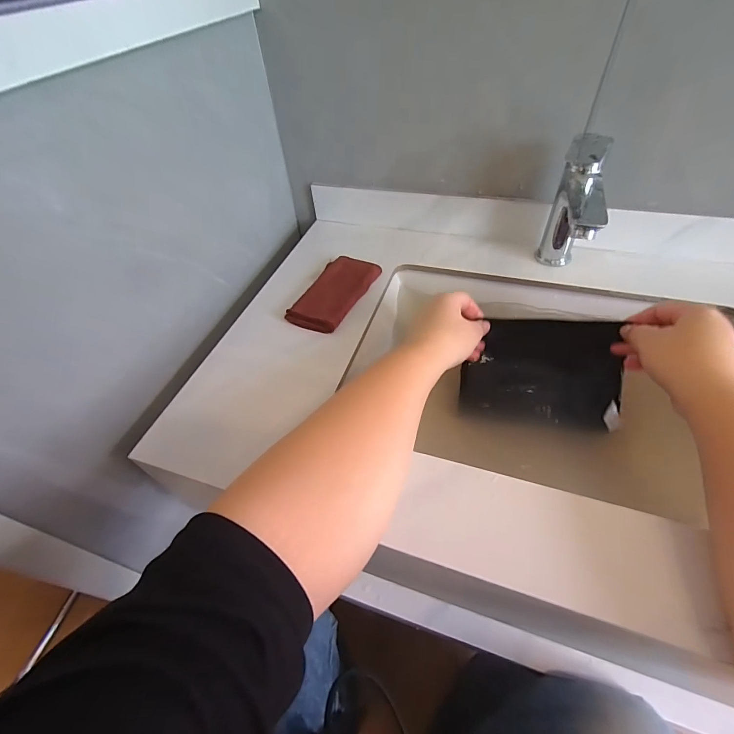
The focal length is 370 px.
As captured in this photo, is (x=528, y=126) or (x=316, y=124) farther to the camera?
(x=316, y=124)

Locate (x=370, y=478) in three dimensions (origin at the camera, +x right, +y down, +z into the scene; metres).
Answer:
(0.003, 0.088, 0.295)

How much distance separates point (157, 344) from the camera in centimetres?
45.1

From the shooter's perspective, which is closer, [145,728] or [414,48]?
[145,728]

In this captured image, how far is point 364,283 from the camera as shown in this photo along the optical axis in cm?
52.9

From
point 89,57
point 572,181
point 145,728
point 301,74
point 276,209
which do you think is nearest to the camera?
point 145,728

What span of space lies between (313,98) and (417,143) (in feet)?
0.53

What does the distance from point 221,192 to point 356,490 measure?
41.7 cm

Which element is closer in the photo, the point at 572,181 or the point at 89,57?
the point at 89,57

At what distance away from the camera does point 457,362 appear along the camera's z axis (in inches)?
15.71

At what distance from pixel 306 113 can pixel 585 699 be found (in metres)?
0.92

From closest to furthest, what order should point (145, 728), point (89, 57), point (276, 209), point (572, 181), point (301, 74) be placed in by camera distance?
point (145, 728) < point (89, 57) < point (572, 181) < point (301, 74) < point (276, 209)

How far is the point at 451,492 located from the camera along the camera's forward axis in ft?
1.10

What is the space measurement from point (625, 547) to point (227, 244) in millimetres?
556

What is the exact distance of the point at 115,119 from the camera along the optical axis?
35.6 centimetres

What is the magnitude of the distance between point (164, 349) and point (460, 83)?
1.643 ft

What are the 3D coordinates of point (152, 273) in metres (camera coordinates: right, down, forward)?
(-0.245, -0.107, 0.425)

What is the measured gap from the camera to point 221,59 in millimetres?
430

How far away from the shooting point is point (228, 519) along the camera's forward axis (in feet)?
0.83

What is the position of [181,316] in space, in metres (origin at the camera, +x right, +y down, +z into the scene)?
(-0.236, -0.065, 0.474)

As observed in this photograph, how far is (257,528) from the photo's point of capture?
0.818ft

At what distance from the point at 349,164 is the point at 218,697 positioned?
0.64 m

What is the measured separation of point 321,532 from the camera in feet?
0.87
